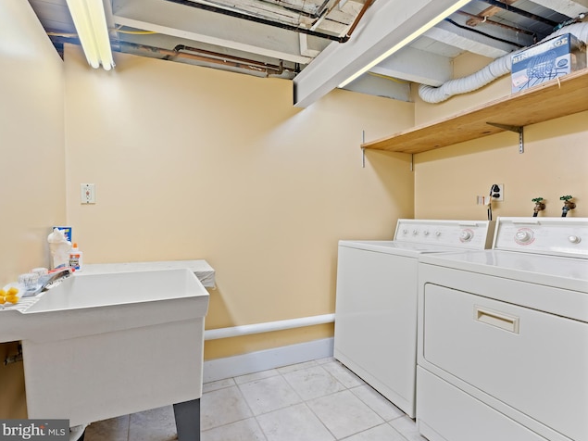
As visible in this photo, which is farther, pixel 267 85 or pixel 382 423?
pixel 267 85

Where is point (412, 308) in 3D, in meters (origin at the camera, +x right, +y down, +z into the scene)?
(0.63, 0.46, 1.61)

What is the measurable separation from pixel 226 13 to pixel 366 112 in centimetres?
142

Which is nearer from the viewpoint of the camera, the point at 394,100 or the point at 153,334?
the point at 153,334

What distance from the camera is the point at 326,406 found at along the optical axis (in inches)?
69.2

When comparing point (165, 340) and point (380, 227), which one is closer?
point (165, 340)

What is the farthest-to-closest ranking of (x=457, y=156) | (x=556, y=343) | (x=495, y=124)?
(x=457, y=156) → (x=495, y=124) → (x=556, y=343)

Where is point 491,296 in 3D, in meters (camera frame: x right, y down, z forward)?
(0.79, 0.30, 1.21)

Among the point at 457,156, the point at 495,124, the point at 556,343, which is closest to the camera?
the point at 556,343

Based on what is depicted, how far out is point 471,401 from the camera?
4.17 ft

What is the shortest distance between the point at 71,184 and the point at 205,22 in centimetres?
115

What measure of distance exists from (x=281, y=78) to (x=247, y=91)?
0.97ft

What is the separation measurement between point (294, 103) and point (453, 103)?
1.25 meters

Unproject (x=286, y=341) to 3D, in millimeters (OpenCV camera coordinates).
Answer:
(-55, 891, 2246)

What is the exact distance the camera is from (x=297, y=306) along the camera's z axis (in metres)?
2.27

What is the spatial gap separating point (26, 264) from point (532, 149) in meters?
2.72

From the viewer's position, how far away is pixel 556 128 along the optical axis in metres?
1.75

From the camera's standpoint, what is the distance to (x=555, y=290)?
1.02 meters

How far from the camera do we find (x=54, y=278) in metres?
1.25

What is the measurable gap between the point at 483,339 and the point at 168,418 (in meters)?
1.60

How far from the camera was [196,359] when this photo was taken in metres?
1.09

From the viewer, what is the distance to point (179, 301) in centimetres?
104

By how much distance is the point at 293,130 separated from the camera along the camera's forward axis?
223cm
